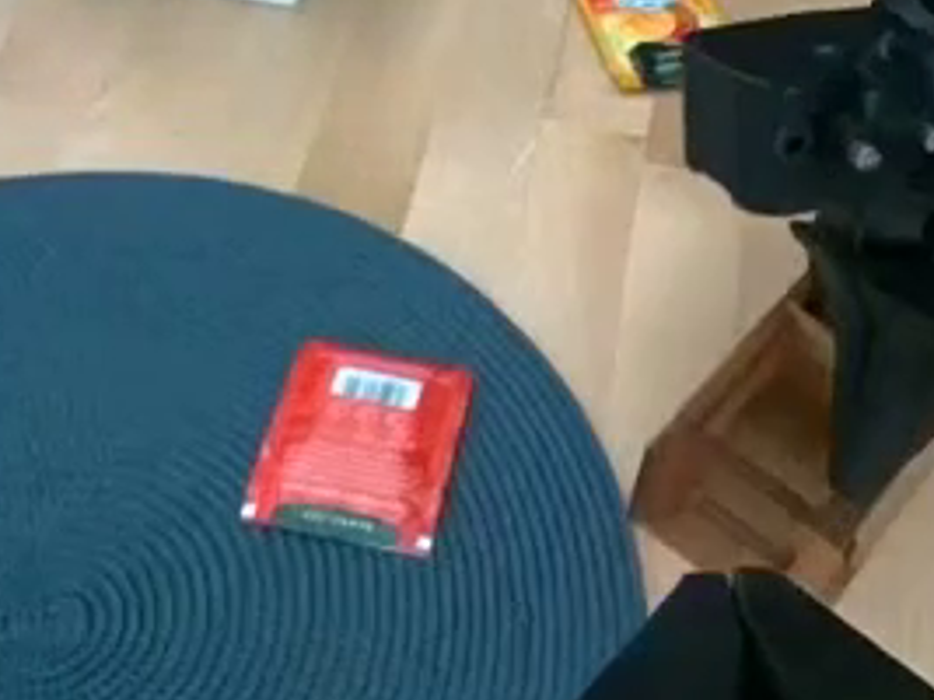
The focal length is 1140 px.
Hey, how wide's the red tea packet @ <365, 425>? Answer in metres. 0.066m
